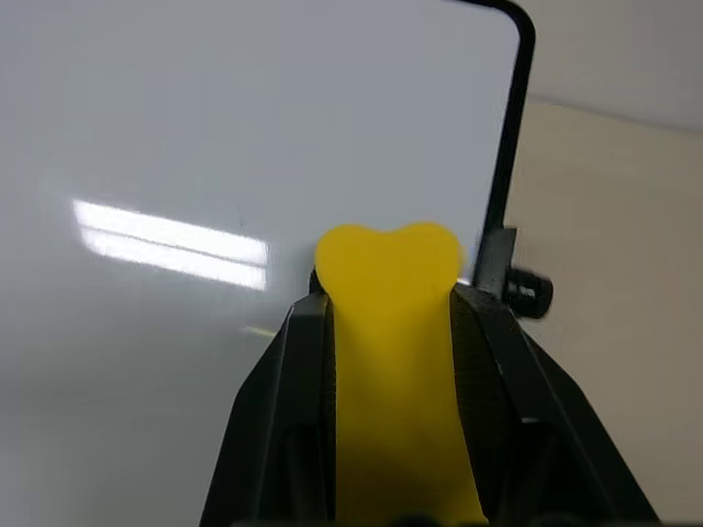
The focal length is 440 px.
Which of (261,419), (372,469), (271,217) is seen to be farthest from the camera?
(271,217)

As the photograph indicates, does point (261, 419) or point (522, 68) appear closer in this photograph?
point (261, 419)

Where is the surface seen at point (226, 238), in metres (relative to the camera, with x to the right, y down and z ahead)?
(-0.034, -0.007, 0.125)

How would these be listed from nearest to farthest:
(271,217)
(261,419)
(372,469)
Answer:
(261,419) → (372,469) → (271,217)

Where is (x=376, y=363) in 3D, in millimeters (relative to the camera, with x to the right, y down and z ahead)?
(7, 22, 94)

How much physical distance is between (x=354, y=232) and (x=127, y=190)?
0.233 ft

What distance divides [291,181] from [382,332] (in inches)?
2.32

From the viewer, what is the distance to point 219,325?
0.120 m

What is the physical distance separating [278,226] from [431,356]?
59 mm

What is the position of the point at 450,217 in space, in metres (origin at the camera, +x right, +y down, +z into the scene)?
(0.031, -0.013, 0.129)

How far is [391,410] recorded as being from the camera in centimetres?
9.2

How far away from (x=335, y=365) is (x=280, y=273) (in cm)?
3.9

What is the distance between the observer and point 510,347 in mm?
71

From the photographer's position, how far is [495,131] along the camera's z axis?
0.137m

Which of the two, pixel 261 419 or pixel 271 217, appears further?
pixel 271 217

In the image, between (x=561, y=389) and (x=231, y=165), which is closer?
(x=561, y=389)

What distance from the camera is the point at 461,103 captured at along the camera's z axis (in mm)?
139

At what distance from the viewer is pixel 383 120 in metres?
0.138

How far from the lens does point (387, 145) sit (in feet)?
0.445

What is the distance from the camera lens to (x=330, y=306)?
92 mm

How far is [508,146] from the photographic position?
0.136 metres

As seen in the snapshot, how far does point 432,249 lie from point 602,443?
5.2cm

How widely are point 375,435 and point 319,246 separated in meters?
0.044
